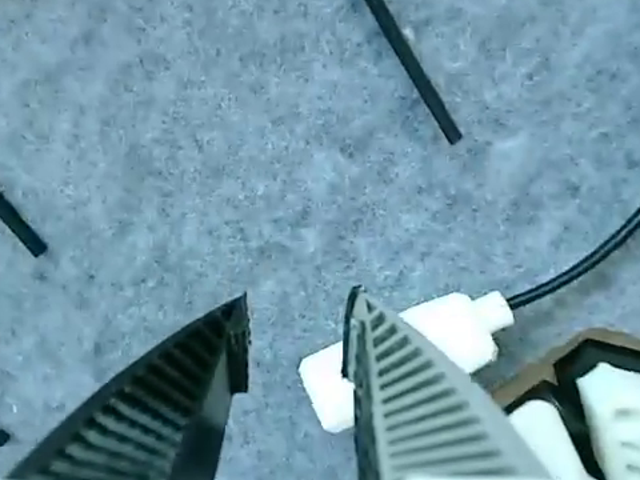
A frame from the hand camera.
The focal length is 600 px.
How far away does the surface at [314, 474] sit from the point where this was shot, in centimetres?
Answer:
20.2 centimetres
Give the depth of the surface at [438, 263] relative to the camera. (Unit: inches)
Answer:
6.9 inches
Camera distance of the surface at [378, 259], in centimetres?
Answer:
17.6 centimetres
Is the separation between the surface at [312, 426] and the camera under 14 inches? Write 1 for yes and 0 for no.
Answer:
1
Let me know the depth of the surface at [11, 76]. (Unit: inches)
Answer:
6.6 inches
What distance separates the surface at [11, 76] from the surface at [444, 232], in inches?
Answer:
5.2 inches
